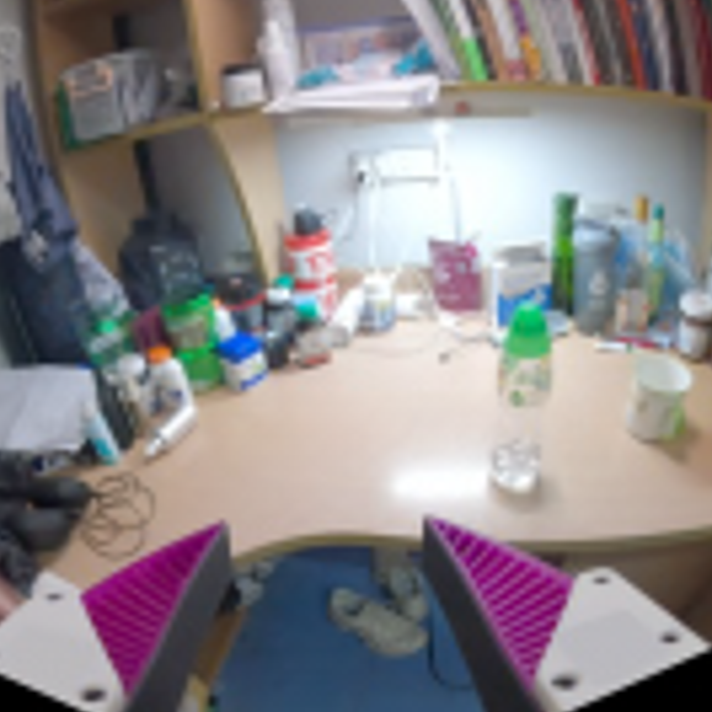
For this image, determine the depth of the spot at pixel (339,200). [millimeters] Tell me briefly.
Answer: The depth of the spot at pixel (339,200) is 1078 mm.
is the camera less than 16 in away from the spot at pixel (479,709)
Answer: No
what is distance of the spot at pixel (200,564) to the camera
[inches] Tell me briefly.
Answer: The distance from the camera to the spot at pixel (200,564) is 4.6 in.
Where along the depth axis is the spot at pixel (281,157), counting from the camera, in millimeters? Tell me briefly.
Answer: From the viewpoint of this photo, the spot at pixel (281,157) is 1047 mm away.
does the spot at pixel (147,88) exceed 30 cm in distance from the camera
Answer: Yes
